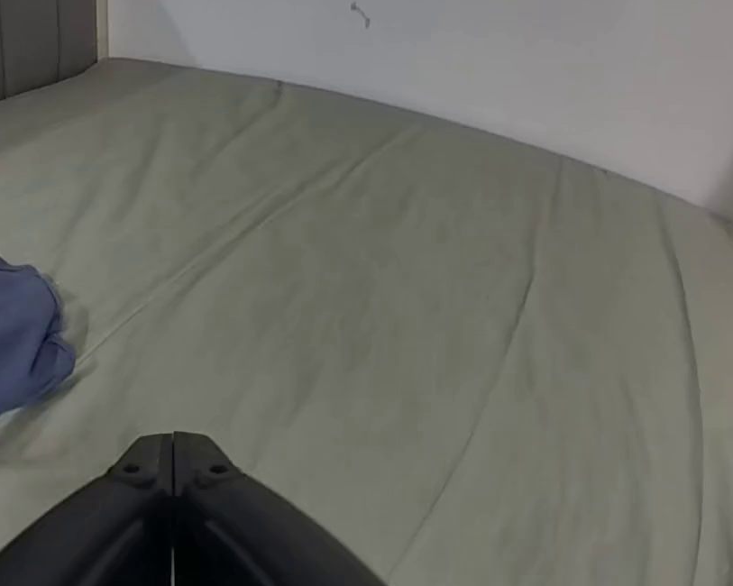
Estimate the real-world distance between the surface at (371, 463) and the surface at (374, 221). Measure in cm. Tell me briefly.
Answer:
The surface at (374, 221) lies at a distance from the surface at (371, 463) of about 31.6 centimetres.
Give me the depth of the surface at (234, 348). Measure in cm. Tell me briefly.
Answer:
The distance from the camera to the surface at (234, 348) is 37.9 centimetres.
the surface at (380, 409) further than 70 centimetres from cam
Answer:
no
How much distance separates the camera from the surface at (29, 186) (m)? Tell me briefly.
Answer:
The surface at (29, 186) sits 0.479 metres from the camera.
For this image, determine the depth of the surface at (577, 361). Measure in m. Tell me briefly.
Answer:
The z-distance from the camera to the surface at (577, 361) is 0.470 metres.
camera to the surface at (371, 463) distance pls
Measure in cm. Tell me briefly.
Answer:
The depth of the surface at (371, 463) is 33.3 centimetres.
